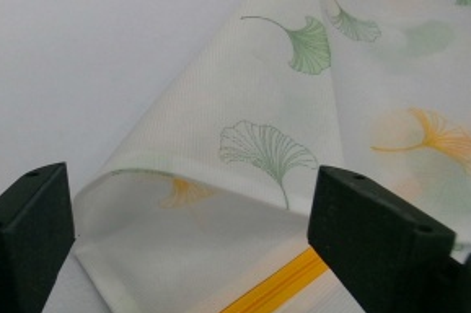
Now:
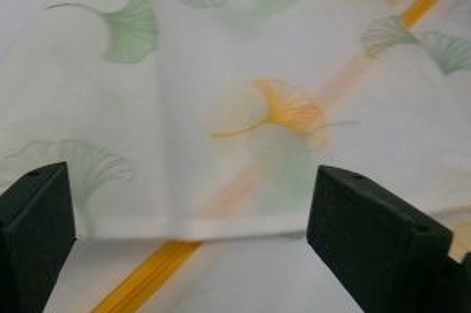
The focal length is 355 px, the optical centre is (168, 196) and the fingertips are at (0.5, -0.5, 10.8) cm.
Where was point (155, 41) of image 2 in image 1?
[329, 60]
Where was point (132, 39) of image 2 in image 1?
[312, 55]
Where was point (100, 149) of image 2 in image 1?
[290, 138]
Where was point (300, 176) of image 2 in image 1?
[459, 197]
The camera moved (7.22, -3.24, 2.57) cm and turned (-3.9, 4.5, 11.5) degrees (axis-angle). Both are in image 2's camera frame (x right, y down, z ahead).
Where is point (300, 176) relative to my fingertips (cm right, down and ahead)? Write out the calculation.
In image 1: (459, 197)
Lens distortion: small
With the camera's turn undone = (459, 197) rotated by (3.9, -4.5, -11.5) degrees = (410, 121)
Shift in x = 410 - 300 = 110 px
Pixels from centre = 410 - 168 = 242 px
Depth = (focal length * move right - pixels from centre * move ahead) / shift = (355 * 7.22 - 242 * 2.57) / 110 = (2563.1 - 621.94) / 110 = 1941.16 / 110 = 17.6 cm
Right of the camera = (x - centre x) * depth / focal length = (300 - 168) * 17.6 / 355 = 6.5 cm
Down from the camera = (y - centre y) * depth / focal length = (176 - 196) * 17.6 / 355 = -1.0 cm
Offset = (right, down, depth) - fingertips = (6.5, -1.0, 17.6) - (0.5, -0.5, 10.8) = (6.0, -0.5, 6.8) cm
Between the fingers? no
